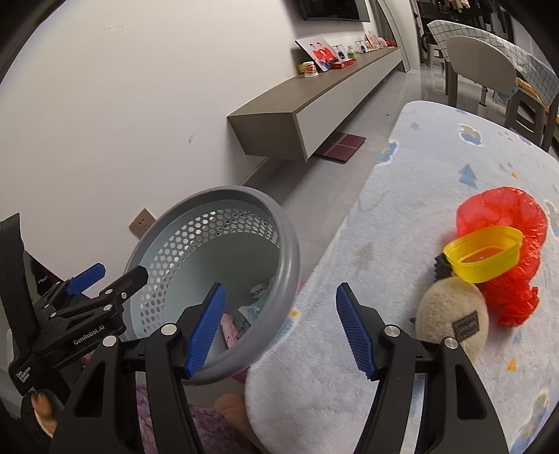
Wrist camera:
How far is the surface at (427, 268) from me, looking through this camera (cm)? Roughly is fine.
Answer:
17
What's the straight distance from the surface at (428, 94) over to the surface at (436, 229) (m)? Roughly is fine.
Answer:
2.16
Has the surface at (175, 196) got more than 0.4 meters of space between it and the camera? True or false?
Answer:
true
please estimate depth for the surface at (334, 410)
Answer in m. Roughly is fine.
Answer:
0.13
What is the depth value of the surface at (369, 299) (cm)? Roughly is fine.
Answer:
17
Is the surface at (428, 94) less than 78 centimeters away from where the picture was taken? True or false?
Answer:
false
